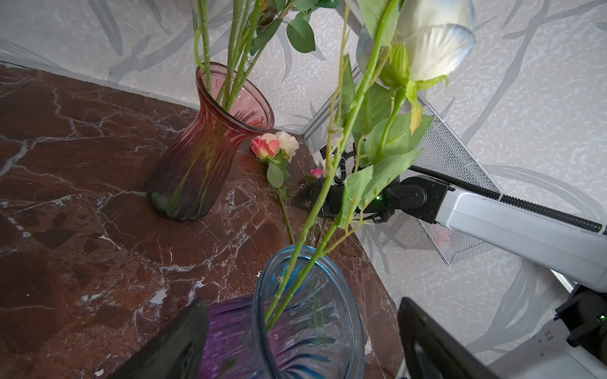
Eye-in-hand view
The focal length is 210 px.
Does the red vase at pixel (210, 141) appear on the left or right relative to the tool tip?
Left.
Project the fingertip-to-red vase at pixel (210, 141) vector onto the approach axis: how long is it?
Around 7.9 inches.
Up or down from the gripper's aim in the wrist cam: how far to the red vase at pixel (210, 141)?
Up 0.7 inches.
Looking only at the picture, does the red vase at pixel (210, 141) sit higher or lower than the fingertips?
Higher.
